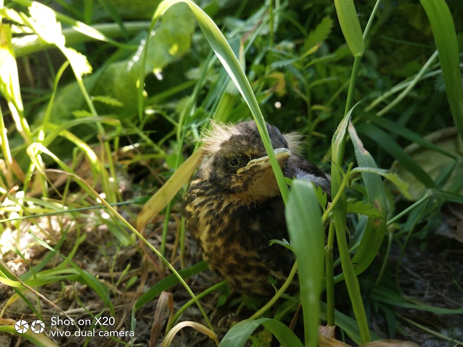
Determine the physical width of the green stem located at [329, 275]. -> 0.4 cm
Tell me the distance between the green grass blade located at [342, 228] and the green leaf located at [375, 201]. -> 2.6 cm
